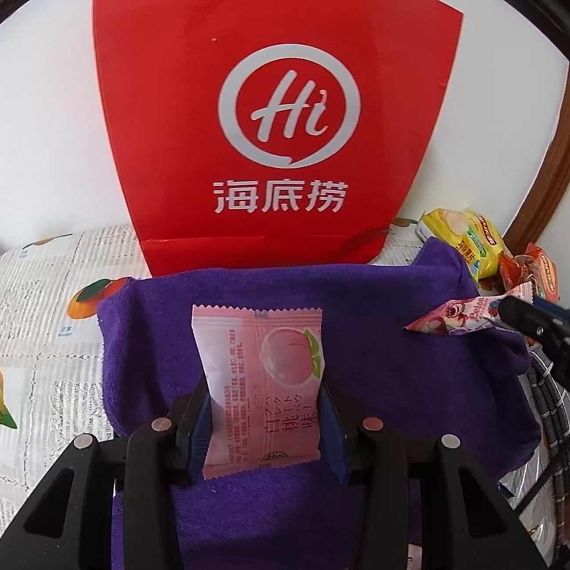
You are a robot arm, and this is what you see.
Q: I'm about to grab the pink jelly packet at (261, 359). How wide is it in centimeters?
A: 4.2
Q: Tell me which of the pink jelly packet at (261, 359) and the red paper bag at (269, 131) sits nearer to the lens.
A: pink jelly packet
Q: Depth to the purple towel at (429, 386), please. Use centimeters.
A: 19.1
